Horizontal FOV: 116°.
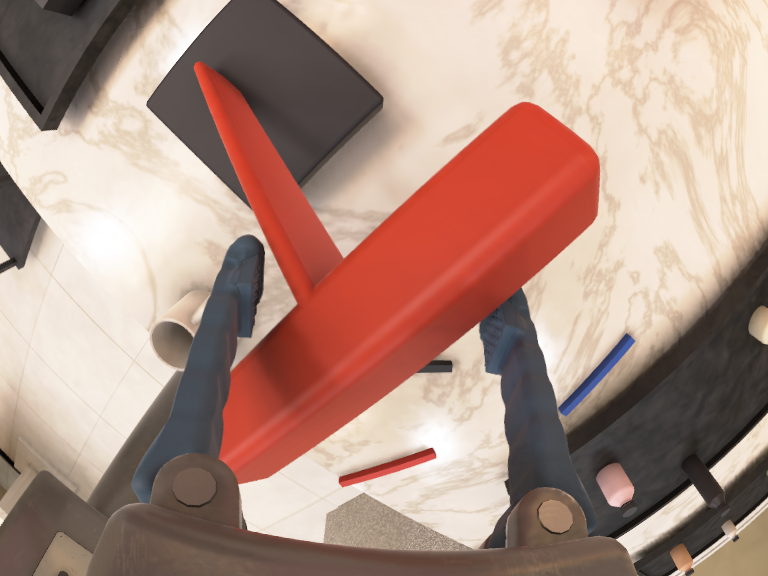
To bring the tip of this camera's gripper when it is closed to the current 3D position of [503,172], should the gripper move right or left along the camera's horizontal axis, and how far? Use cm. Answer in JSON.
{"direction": "right", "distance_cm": 4.0}

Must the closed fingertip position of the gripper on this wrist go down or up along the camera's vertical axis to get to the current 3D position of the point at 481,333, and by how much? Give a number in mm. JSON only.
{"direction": "down", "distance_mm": 22}

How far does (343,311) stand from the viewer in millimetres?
127

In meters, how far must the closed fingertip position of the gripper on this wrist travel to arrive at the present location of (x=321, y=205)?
0.264

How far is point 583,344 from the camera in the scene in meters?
0.490

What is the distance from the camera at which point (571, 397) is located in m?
0.520

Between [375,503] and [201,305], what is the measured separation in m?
0.973

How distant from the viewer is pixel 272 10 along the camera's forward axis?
0.866ft

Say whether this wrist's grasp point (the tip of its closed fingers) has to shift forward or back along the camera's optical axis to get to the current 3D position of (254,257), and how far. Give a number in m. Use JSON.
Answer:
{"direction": "back", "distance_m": 0.024}

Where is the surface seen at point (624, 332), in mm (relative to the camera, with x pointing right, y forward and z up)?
(360, 485, -67)

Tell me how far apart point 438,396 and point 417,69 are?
421 millimetres

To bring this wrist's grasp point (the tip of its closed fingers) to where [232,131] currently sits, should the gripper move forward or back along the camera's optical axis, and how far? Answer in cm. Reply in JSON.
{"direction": "forward", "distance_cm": 1.9}

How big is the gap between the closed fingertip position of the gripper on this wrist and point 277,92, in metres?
0.228

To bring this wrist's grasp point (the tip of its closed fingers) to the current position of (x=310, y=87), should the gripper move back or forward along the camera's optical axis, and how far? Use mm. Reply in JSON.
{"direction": "forward", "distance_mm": 117}

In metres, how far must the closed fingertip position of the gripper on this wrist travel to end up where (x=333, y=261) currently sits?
0.024

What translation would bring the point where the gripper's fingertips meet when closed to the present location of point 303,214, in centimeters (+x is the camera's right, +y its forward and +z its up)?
(-3.9, 1.4, 3.8)

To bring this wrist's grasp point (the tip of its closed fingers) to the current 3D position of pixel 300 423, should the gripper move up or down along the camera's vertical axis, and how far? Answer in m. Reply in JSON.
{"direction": "down", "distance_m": 0.051}

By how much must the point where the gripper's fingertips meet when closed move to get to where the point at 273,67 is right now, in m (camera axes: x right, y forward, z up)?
(-0.095, 0.109, 0.195)

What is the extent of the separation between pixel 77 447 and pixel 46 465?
0.601m

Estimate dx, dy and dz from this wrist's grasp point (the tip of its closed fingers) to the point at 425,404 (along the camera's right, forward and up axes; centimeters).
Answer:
(6.3, 34.5, -16.7)
